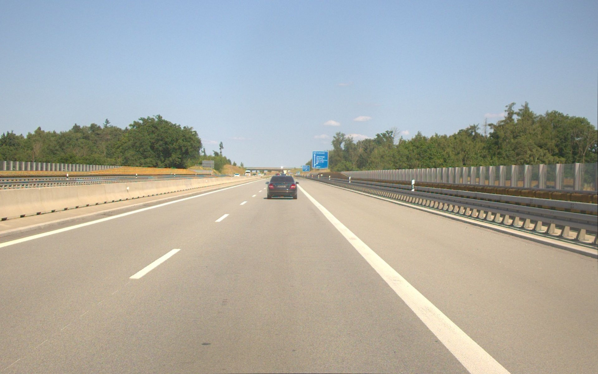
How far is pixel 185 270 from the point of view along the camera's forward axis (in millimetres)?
16668

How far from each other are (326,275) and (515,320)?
501 centimetres

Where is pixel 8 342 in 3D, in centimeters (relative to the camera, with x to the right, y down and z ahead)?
(-262, 144, 967)

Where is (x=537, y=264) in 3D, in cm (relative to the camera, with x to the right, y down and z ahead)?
(401, 135, 1783)

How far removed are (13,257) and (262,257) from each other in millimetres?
4443

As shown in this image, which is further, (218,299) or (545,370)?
(218,299)

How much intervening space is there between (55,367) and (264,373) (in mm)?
1663

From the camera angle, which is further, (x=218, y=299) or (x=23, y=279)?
(x=23, y=279)

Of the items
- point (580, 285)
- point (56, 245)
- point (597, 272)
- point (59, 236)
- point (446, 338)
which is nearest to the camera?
point (446, 338)

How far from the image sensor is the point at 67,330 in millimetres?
10434

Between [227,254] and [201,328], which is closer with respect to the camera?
[201,328]

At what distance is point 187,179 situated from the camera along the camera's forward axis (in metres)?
76.9

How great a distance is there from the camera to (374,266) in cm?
1745

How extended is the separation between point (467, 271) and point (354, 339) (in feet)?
22.4

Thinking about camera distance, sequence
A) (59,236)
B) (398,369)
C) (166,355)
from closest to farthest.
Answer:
(398,369) → (166,355) → (59,236)

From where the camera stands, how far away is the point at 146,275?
15.8m

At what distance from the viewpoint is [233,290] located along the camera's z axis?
45.5 ft

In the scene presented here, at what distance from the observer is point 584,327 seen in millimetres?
10655

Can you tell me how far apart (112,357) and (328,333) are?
2.31 meters

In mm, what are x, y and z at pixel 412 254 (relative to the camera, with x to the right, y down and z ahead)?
(2126, 1311, 19672)

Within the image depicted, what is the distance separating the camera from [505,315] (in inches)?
452

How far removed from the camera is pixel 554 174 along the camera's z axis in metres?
32.1

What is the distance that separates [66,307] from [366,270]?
5.89m
